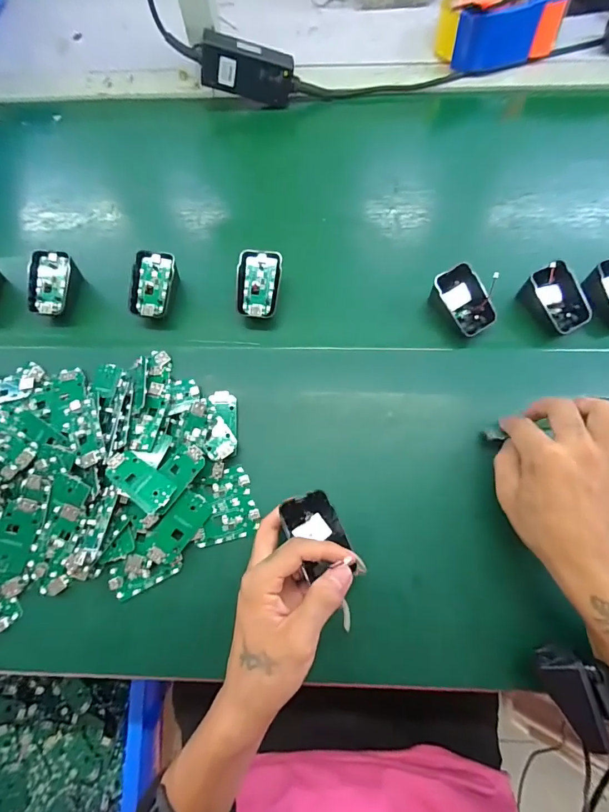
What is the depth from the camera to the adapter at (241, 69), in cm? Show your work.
Edges: (201, 55), (292, 85)
Actual size across the view: about 12.5 cm
Size in the image = sqrt((292 - 201)^2 + (85 - 55)^2) = 96 px
Focal length: about 400 px
Distance from the camera = focal length * actual size / size in the image = 400 * 12.5 / 96 = 52.1 cm
